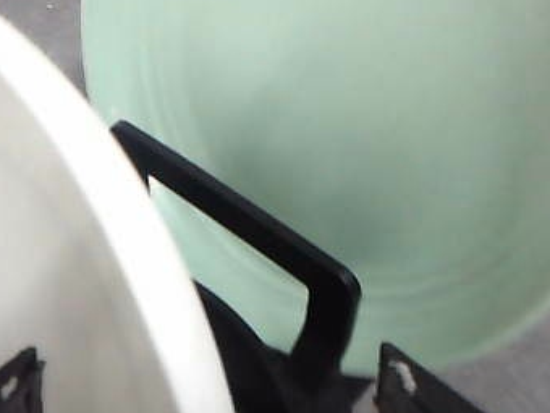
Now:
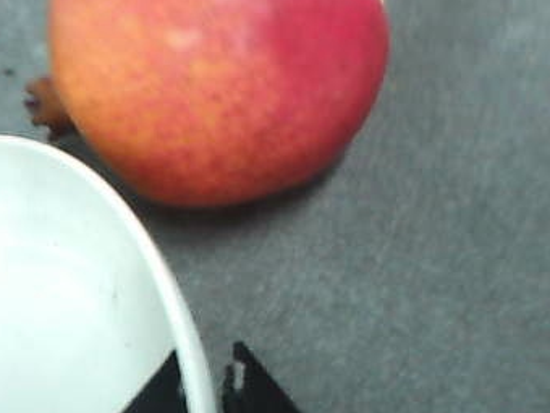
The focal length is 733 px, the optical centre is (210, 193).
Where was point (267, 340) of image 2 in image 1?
out of view
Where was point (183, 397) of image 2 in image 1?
on the gripper
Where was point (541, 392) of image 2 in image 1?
out of view
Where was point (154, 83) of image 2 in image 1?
out of view
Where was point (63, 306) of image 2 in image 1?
out of view
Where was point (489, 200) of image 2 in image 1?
out of view
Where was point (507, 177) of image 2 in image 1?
out of view
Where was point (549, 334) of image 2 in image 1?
out of view
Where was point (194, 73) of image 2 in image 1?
out of view
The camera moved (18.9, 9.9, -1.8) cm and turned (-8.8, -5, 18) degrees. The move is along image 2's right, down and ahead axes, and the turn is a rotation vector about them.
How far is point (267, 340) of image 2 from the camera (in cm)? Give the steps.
Match in image 1: out of view, so can't triangulate
Estimated depth ≈ 17.9 cm
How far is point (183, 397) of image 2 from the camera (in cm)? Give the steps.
Match in image 1: it moves with the camera, so can't triangulate
Estimated depth ≈ 10.5 cm
